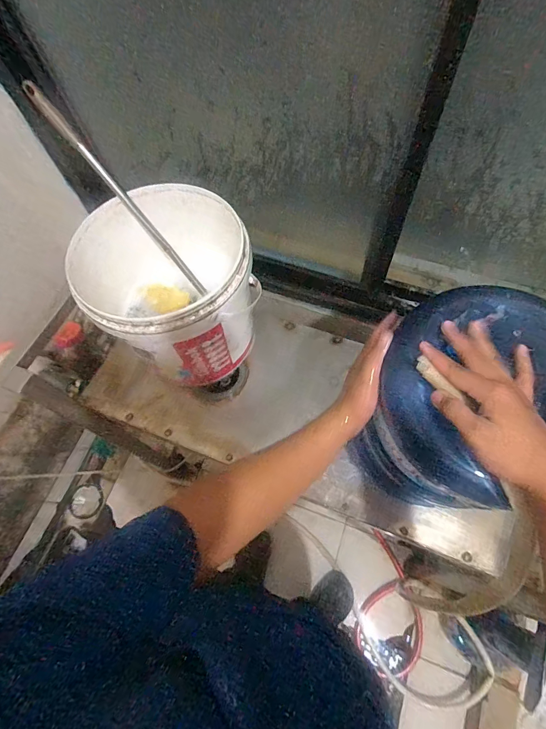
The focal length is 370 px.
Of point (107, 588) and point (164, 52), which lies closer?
point (107, 588)

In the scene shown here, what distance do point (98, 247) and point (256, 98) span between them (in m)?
0.37

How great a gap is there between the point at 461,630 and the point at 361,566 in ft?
1.07

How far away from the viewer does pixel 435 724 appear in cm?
110.8

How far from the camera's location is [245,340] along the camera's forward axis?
809 millimetres

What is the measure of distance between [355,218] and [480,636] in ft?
4.08

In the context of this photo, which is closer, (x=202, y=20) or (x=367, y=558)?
(x=202, y=20)

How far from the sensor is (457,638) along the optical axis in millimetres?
1145

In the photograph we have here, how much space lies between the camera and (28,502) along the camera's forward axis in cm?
118.5

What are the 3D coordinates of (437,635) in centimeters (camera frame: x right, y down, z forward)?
(50.8, 83.1, 117.0)

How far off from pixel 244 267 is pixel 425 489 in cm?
53.3

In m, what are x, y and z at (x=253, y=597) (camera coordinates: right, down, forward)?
(-0.062, 0.766, 1.271)

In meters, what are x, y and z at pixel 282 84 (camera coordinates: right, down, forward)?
(0.014, -0.400, 0.516)

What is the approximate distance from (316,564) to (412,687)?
42.1cm

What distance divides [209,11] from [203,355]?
517 millimetres

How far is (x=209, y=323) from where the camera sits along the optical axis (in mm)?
618

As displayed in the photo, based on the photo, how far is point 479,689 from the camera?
108.8 centimetres

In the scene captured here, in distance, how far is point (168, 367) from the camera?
0.72 metres

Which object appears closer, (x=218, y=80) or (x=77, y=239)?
(x=218, y=80)

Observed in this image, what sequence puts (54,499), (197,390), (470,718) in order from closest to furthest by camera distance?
(197,390)
(470,718)
(54,499)

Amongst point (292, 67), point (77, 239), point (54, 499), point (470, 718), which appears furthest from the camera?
point (54, 499)

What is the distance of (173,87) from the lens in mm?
605

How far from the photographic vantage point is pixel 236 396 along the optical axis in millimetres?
846
